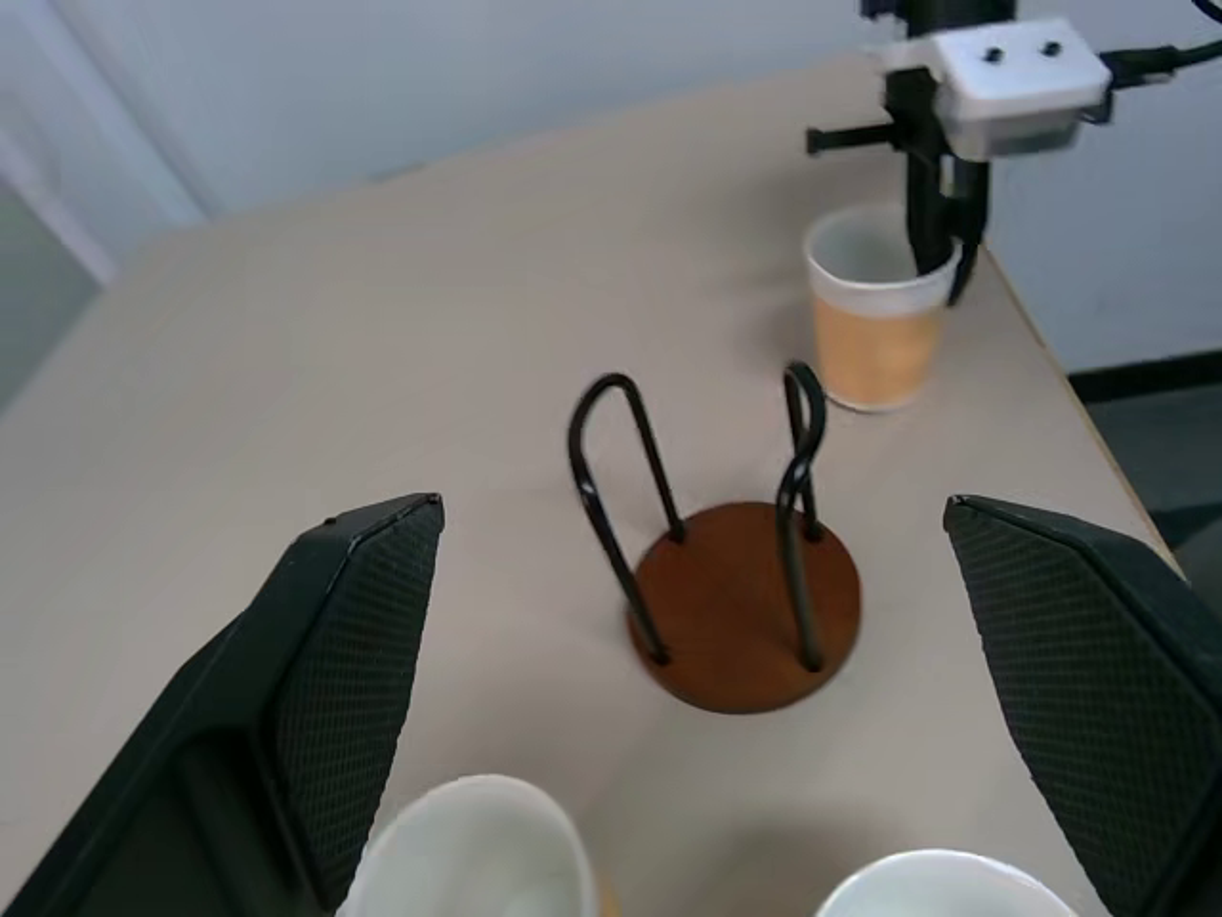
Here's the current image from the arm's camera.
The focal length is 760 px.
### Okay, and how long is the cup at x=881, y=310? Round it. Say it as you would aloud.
Four inches.

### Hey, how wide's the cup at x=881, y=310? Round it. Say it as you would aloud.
Two inches.

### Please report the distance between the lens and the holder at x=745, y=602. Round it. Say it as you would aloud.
Thirteen inches.

